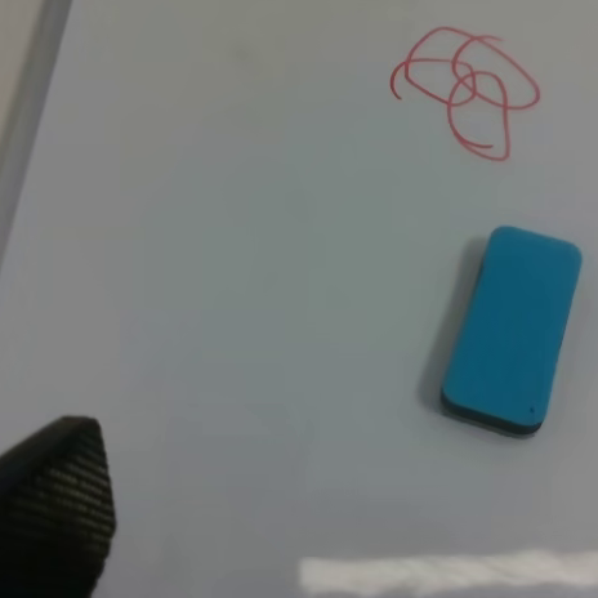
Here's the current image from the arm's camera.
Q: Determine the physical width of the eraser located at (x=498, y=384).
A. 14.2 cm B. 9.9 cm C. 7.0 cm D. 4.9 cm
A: D.
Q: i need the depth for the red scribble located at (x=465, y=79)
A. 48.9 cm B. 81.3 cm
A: A.
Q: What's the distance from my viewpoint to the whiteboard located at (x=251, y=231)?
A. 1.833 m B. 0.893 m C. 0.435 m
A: C.
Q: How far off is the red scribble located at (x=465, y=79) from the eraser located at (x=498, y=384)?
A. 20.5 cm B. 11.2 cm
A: A.
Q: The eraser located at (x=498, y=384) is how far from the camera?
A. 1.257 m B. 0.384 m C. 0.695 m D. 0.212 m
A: B.
